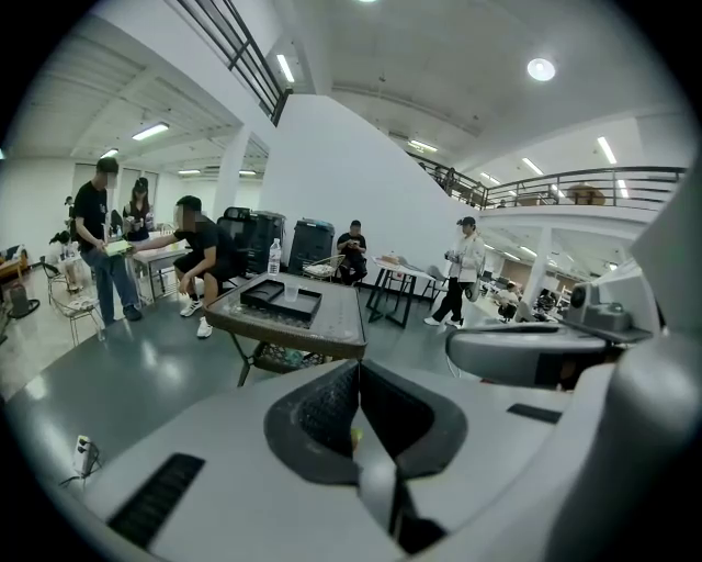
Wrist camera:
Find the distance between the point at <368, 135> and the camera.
About 8.2 ft.
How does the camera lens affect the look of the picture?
Fisheye distortion with dark corners
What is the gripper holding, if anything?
Nothing that can be seen
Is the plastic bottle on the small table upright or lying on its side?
Upright
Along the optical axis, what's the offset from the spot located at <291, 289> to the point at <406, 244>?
About 7.9 ft.
